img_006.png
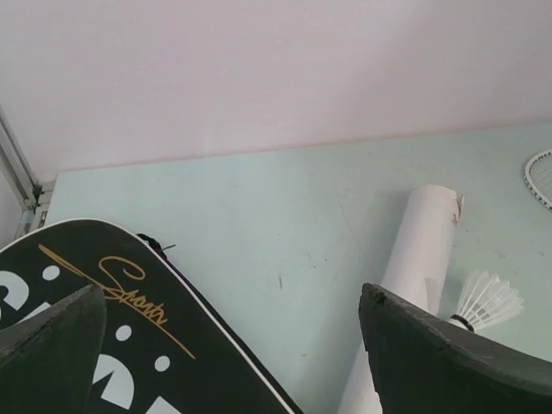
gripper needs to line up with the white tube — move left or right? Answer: Right
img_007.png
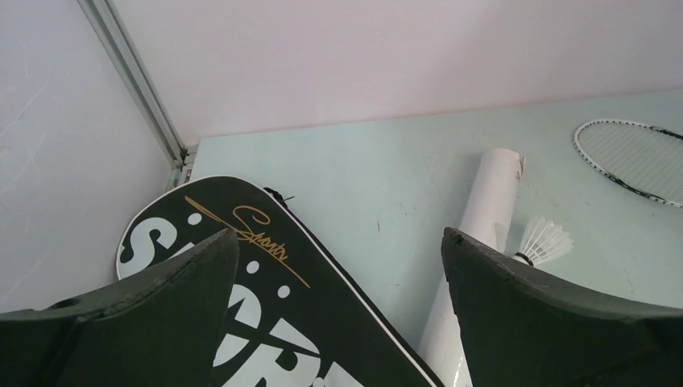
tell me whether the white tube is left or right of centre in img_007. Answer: Right
